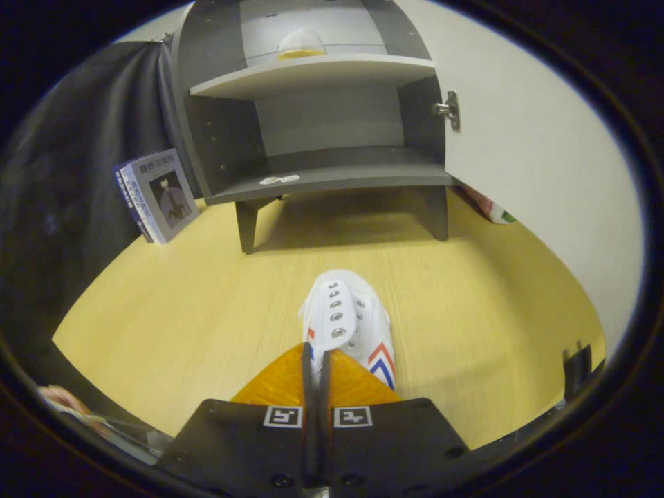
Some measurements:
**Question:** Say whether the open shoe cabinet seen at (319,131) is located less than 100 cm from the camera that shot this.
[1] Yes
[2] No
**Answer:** [1]

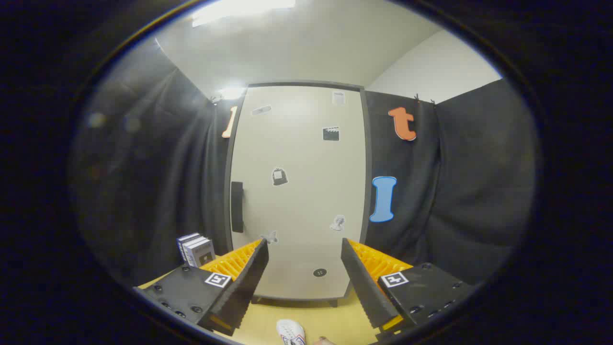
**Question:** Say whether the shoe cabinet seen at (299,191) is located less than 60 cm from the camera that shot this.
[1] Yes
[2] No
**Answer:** [1]

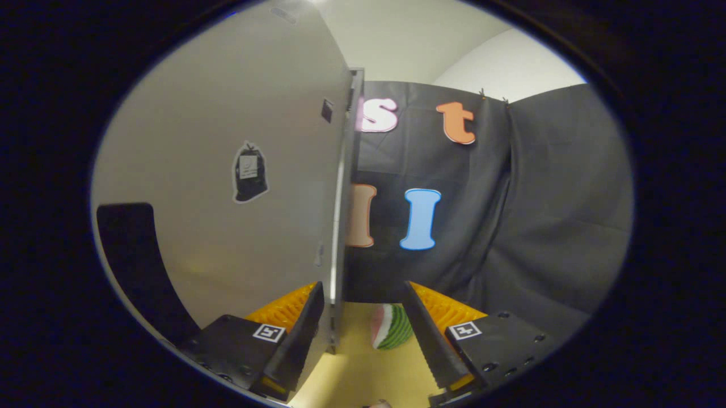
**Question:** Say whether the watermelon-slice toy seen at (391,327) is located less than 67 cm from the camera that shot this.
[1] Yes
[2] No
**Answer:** [1]

